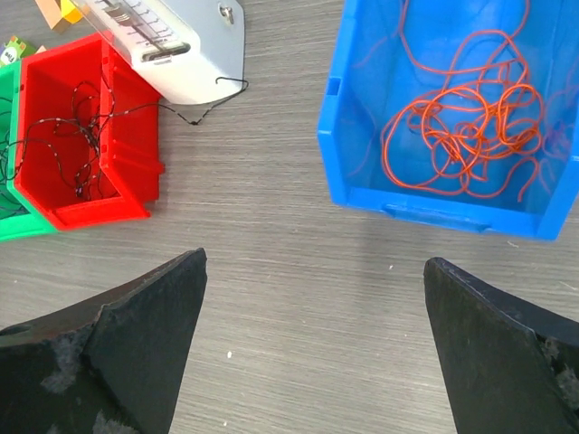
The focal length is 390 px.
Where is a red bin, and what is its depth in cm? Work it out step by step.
Pixel: (69, 74)
Edge pixels: (80, 39), (92, 225)
Apparent size = sqrt((92 - 80)**2 + (225 - 39)**2) = 186 px
Real size ~ 18.6 cm
Depth = focal length * real size / apparent size = 390 * 18.6 / 186 = 39.0 cm
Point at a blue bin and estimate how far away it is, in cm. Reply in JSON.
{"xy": [375, 83], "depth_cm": 30.7}
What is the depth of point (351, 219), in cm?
34.8
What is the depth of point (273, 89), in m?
0.39
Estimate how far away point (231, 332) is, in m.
0.37
